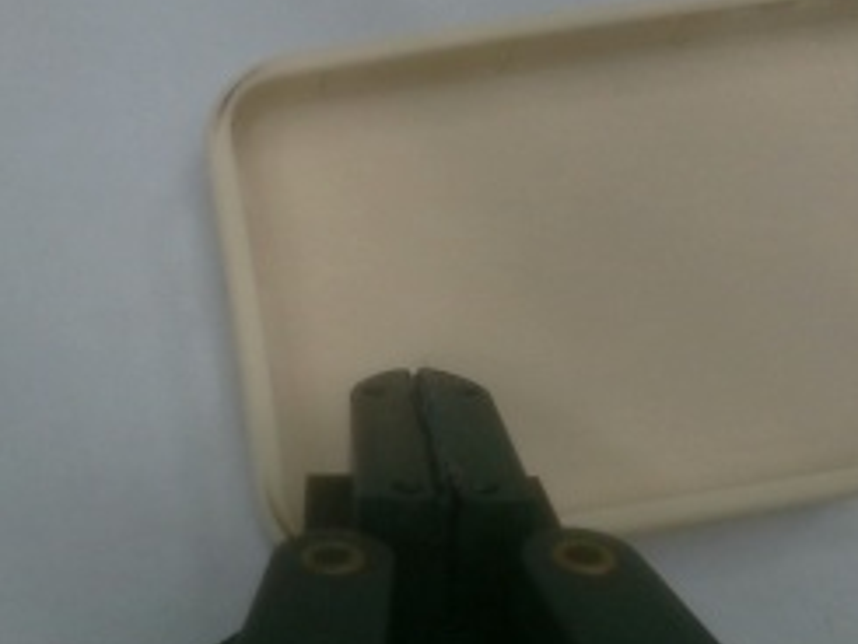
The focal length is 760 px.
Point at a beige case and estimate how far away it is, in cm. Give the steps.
Location: (681, 215)
Edge pixels: (641, 12), (699, 516)
Size in the image = sqrt((699 - 641)**2 + (516 - 12)**2) = 507 px
True size ~ 8.6 cm
Distance = focal length * true size / size in the image = 760 * 8.6 / 507 = 12.9 cm
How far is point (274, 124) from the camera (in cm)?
13.0
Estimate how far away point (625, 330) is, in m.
0.124
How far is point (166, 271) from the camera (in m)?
0.126
